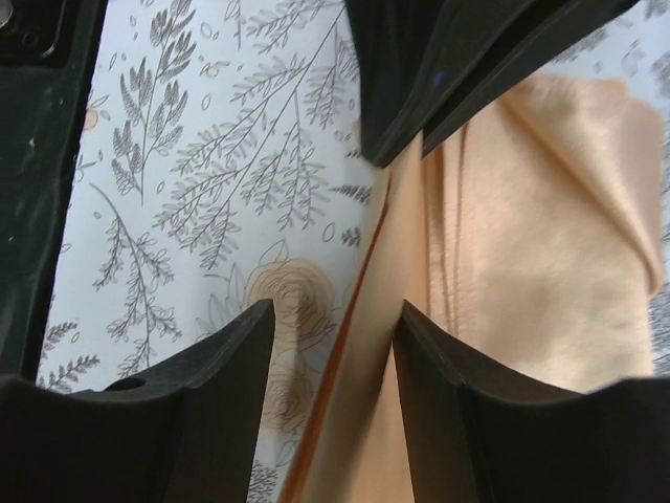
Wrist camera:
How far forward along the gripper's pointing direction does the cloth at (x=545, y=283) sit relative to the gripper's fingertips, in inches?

0.8 inches

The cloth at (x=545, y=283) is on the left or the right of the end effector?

Right

